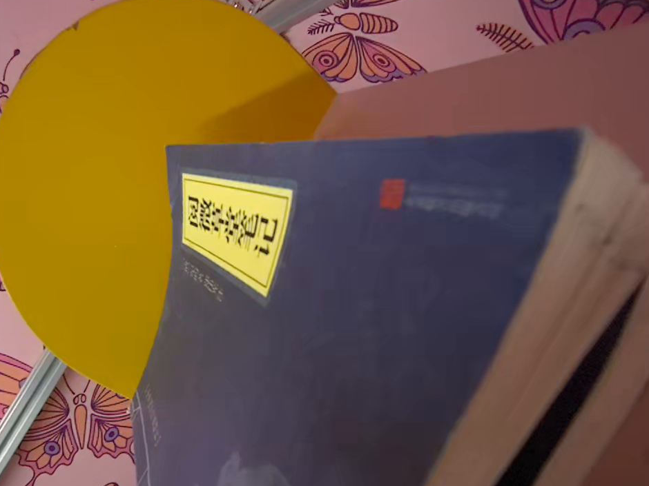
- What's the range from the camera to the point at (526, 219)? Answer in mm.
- Its depth is about 71 mm.
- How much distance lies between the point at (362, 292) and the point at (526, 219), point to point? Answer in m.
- My estimate is 0.034 m.
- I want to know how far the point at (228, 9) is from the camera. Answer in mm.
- Around 238 mm.
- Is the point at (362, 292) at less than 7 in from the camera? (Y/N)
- Y
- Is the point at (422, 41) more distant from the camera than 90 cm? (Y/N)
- N
